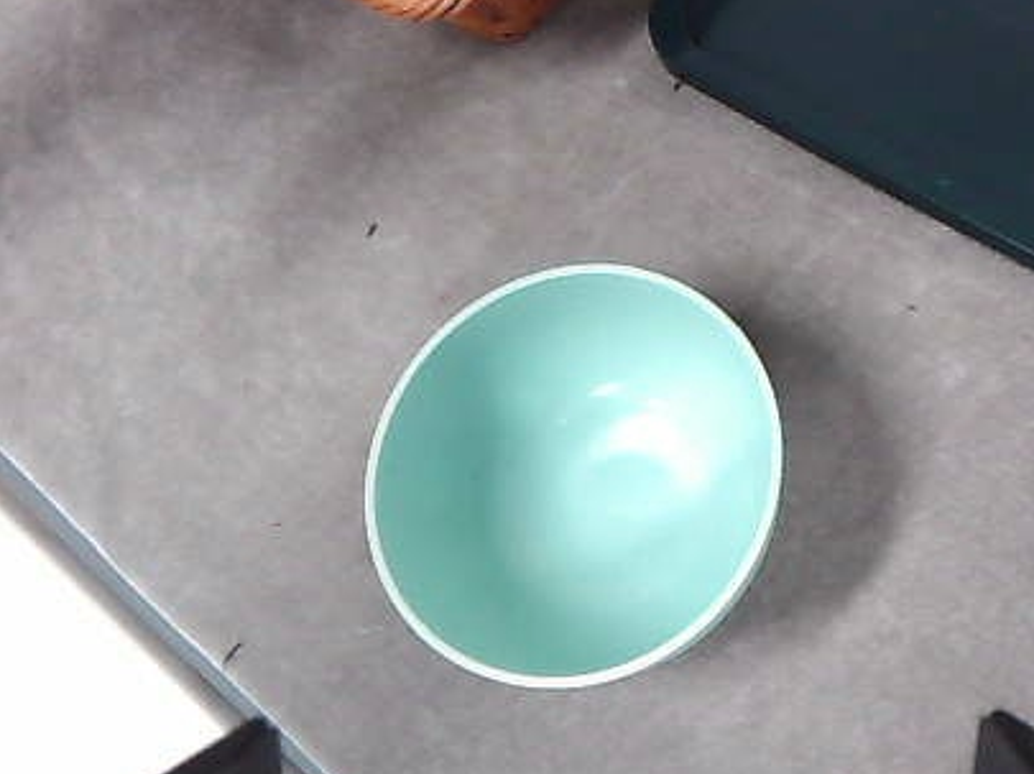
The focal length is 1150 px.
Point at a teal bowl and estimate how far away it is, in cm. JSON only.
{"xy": [575, 478], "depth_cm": 36.6}
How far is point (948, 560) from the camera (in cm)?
32.7
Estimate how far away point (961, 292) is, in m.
0.347
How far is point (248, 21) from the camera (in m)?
0.466
